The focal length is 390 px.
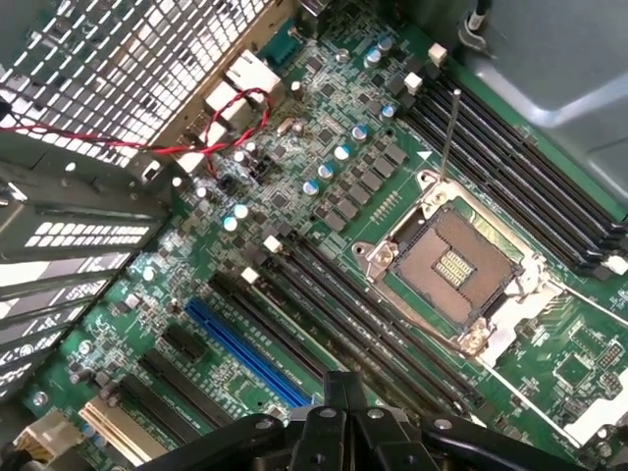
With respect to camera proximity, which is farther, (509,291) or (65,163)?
(509,291)

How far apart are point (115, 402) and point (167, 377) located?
0.032 meters

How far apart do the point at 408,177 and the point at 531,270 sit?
88mm

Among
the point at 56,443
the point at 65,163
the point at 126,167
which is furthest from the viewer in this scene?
the point at 56,443

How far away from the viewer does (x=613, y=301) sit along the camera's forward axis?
0.723 ft

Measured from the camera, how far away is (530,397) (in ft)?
0.730

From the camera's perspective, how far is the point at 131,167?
0.635ft

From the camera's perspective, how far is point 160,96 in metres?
0.171

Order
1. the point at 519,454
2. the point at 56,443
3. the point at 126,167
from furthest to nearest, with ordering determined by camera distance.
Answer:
the point at 56,443
the point at 126,167
the point at 519,454

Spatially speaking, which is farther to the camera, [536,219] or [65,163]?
[536,219]

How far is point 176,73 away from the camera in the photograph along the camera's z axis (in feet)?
0.549

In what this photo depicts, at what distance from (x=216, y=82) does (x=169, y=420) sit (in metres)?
0.190

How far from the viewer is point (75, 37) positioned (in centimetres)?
11.4

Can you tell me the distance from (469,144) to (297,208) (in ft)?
0.342

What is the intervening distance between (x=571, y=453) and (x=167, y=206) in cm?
27.6

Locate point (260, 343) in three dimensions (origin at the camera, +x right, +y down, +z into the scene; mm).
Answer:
(-31, 61, 227)

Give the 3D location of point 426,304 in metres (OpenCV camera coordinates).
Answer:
(0.066, 0.037, 0.224)

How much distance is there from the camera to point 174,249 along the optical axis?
228 millimetres

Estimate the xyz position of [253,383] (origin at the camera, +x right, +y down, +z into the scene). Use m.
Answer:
(-0.035, 0.084, 0.227)

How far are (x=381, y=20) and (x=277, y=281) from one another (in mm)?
163

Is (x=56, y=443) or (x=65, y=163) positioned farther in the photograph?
(x=56, y=443)

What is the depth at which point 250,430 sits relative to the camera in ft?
0.313

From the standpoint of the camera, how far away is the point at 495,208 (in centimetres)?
22.2
